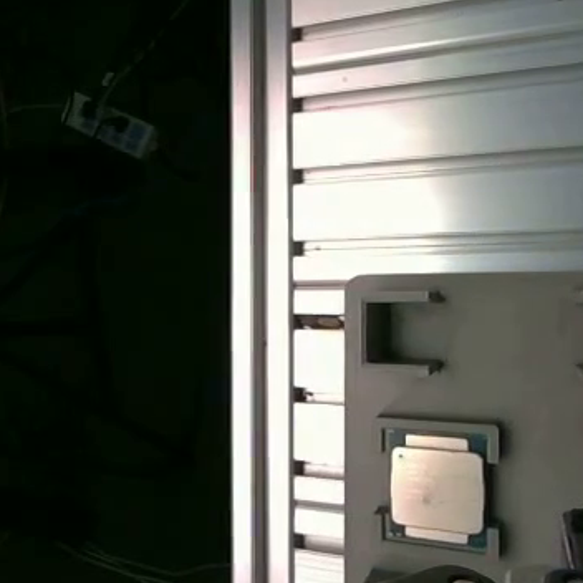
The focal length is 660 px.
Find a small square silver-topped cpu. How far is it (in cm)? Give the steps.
Location: (438, 486)
Edge pixels: (391, 491), (484, 491)
Apparent size = 484 - 391 = 93 px
Physical size ≈ 4.4 cm
Distance = focal length · physical size / apparent size = 660 · 4.4 / 93 = 31.2 cm
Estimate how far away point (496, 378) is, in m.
0.31
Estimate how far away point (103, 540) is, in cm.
149.4
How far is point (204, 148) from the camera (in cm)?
137.8
